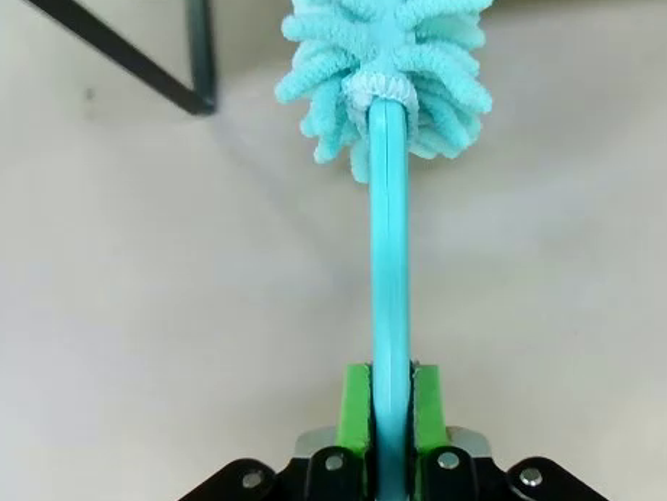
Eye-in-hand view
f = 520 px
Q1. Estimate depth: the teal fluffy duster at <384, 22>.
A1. That's 13.0 centimetres.

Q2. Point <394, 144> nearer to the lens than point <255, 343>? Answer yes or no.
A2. yes

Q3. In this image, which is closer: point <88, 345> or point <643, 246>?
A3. Looks like point <643, 246>.

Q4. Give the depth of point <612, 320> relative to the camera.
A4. Depth: 20.9 centimetres.

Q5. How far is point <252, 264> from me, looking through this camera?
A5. Looks like 24.1 centimetres.

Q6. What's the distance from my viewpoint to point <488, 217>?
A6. It's 22.3 centimetres away.

